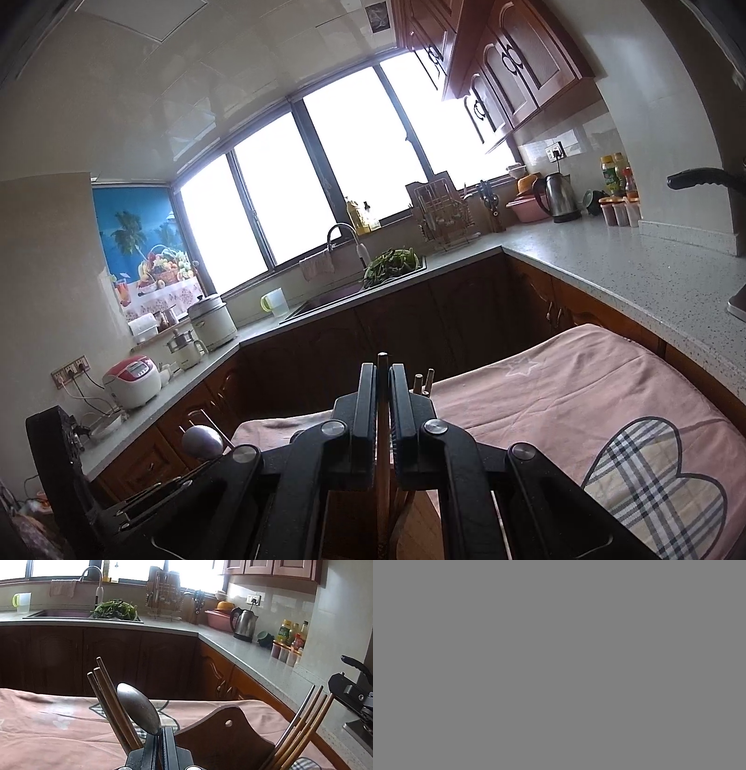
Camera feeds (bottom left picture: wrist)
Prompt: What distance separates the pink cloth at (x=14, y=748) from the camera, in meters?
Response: roughly 0.27 meters

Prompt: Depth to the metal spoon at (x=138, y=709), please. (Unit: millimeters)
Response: roughly 106 millimeters

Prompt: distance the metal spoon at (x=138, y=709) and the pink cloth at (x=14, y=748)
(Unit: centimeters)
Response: roughly 31 centimeters

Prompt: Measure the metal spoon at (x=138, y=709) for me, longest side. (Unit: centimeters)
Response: roughly 4 centimeters

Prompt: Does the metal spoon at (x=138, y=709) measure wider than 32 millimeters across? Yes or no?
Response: no

